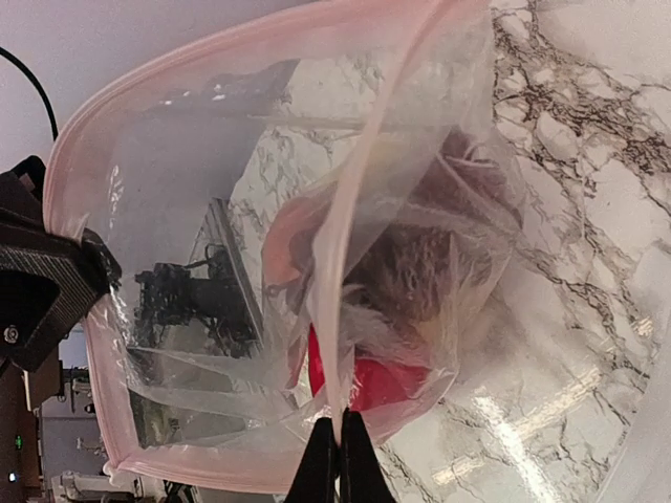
Estimate how far from the lens the spot at pixel <489, 93> is. Report lengths in inches. A rough figure will do. Say it as you would aloud. -> nine inches
The spot at pixel <41, 223> — depth? Report lengths in inches. A rough figure will do. Say it as you would aloud. -> three inches
What distance is the spot at pixel <619, 250> from the camera at? Report lengths in inches. A rough figure will do. Say it as you would aloud. -> six inches
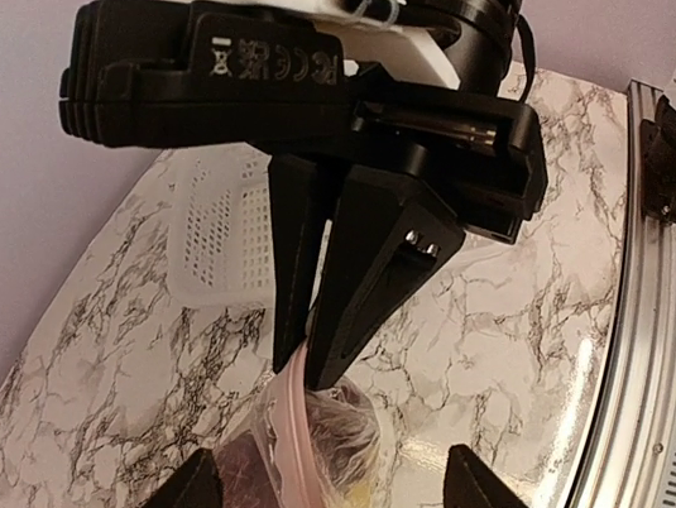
Estimate how far from the lens the spot at pixel <631, 450> is. Report lengths in inches. A rough figure will do. Say it as you would aloud. -> thirteen inches
The spot at pixel <46, 159> — depth? Report lengths in inches. A rough figure will do. Say it as you would aloud. -> nineteen inches
What distance is the spot at pixel <622, 492> from the camera at? Report lengths in inches. A rough figure will do. Say it as you would aloud. -> thirteen inches
